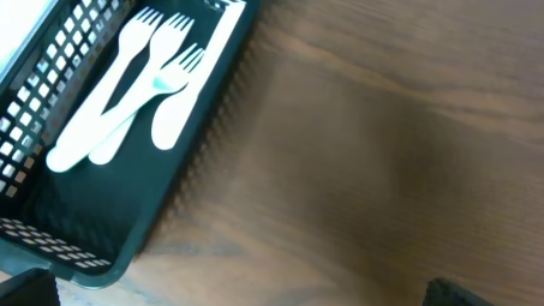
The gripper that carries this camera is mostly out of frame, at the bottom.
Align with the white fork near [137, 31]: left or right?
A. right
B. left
B. left
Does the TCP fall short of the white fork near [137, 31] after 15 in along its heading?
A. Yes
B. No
B. No
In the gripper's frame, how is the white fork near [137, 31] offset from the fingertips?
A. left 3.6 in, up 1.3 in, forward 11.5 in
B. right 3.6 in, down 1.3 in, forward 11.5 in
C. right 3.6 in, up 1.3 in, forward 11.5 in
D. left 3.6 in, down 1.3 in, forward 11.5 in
A. left 3.6 in, up 1.3 in, forward 11.5 in
